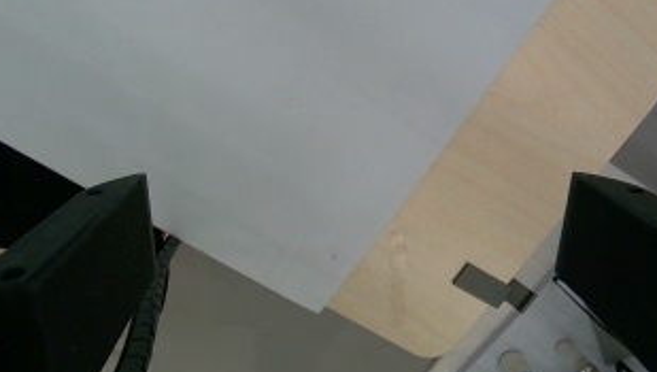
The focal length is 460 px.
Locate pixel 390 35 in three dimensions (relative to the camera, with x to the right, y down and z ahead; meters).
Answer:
(0.043, -0.106, 0.320)

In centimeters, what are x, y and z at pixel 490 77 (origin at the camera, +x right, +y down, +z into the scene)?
(11.7, -7.9, 33.5)

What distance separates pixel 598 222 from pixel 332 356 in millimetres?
1351

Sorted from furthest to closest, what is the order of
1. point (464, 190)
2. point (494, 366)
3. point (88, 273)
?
point (494, 366) → point (464, 190) → point (88, 273)

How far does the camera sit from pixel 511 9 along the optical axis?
321 mm

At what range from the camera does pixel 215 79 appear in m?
0.32

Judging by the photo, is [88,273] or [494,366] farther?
[494,366]

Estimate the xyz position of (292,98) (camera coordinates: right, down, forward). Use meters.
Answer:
(-0.026, -0.063, 0.329)

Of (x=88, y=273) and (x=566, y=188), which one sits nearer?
(x=88, y=273)

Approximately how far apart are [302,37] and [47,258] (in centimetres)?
27.8

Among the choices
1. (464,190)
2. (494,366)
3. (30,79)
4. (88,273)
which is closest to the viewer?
(88,273)

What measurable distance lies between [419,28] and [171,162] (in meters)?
0.20

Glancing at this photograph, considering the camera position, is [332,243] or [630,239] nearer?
[630,239]

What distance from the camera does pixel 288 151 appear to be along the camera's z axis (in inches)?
13.45

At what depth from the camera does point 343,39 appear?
319mm

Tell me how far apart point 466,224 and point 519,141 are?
8.0cm

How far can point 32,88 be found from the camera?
315 mm

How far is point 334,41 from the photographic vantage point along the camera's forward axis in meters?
0.32

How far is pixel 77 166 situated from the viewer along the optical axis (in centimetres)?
33.4

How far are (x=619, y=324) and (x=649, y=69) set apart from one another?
1.178ft

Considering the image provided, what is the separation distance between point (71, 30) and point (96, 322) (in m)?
0.30

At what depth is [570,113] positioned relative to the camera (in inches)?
14.54

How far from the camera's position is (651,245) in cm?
7.8
